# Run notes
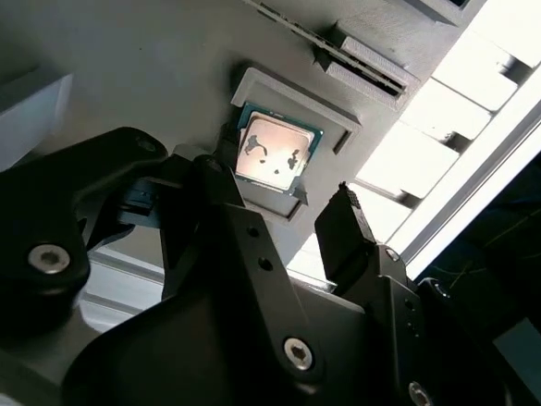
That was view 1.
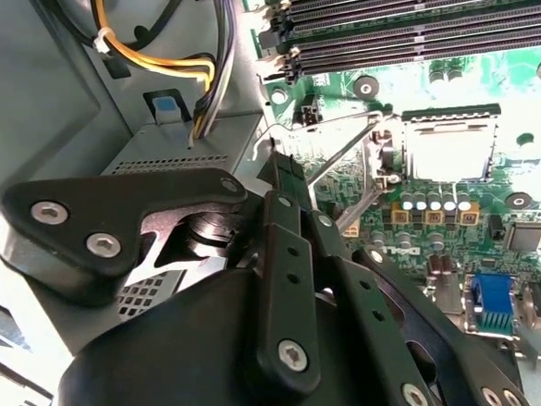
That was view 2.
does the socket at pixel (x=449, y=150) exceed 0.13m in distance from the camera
yep
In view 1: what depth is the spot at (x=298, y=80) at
0.162m
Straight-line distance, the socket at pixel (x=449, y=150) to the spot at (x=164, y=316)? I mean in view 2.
0.162m
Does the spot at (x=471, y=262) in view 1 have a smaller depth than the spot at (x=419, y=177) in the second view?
nope
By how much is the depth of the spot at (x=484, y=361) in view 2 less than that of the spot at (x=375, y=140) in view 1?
0.087m
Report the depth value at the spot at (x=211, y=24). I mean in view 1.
0.150m
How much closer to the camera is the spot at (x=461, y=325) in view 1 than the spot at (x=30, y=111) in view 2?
0.079m
